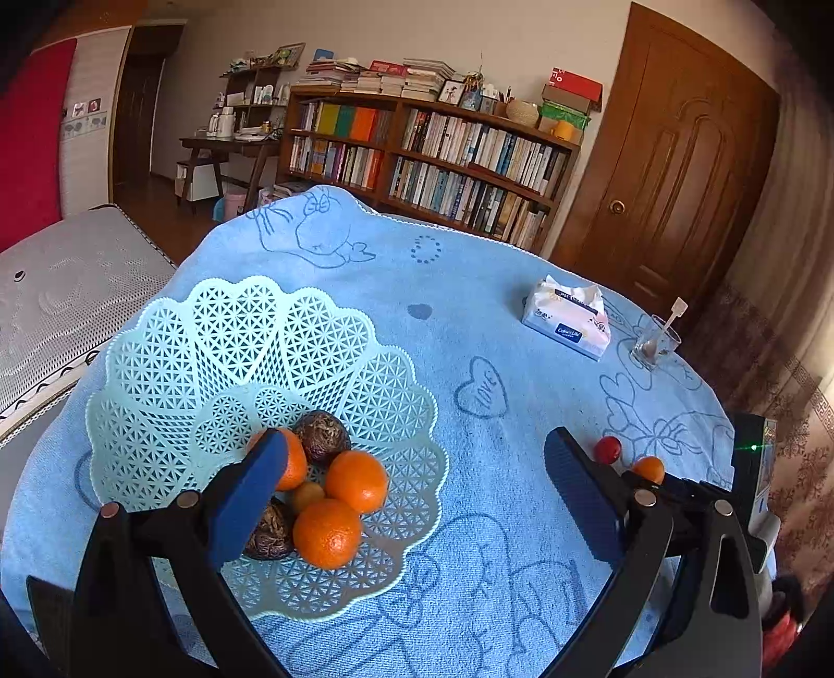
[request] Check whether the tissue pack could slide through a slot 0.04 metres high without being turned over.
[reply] no
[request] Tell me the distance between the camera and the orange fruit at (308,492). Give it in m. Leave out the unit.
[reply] 0.164
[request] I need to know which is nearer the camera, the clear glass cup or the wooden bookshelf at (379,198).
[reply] clear glass cup
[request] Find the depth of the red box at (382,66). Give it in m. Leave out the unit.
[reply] 1.118
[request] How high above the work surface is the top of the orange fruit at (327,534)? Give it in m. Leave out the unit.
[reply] 0.046
